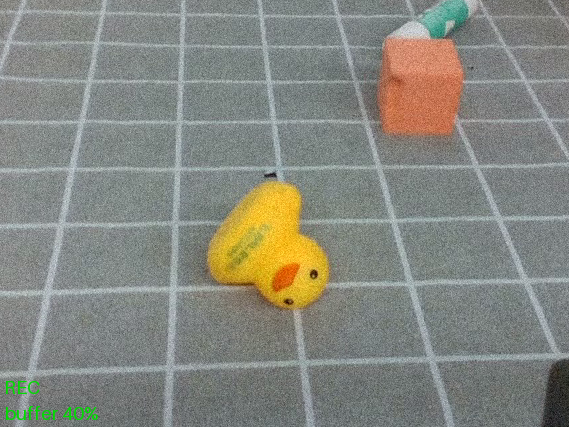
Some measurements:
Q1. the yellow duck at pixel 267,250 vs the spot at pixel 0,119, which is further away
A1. the spot at pixel 0,119

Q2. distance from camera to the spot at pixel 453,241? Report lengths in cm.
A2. 35.9 centimetres

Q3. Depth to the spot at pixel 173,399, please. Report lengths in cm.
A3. 28.8 centimetres

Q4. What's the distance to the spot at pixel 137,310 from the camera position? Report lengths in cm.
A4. 31.9 centimetres

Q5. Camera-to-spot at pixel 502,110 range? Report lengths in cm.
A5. 44.2 centimetres

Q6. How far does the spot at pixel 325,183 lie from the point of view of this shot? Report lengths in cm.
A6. 38.7 centimetres

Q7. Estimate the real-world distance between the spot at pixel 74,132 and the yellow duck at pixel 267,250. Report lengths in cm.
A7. 15.5 centimetres

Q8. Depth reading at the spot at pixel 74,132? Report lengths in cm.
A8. 40.9 centimetres

